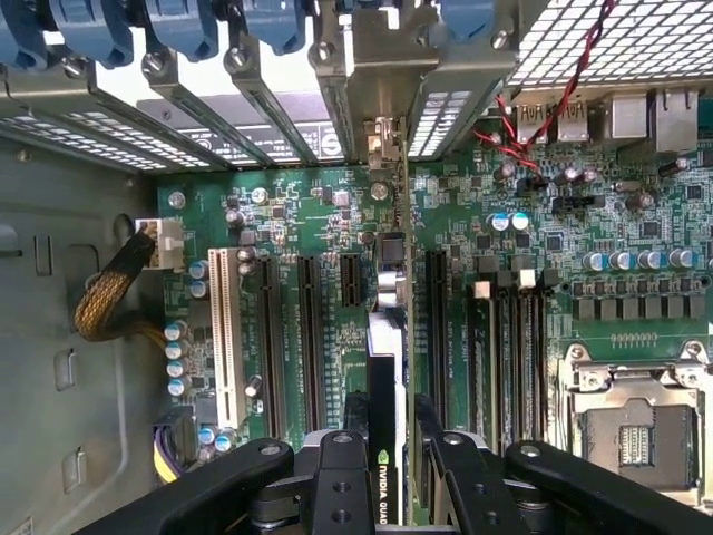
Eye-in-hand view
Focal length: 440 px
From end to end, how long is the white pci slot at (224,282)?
About 8.4 cm
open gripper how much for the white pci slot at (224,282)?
About 1.3 cm
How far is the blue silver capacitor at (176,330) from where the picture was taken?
About 21.0 cm
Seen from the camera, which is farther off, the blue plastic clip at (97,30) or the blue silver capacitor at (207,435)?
The blue silver capacitor
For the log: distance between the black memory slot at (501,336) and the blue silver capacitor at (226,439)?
About 14.3 cm
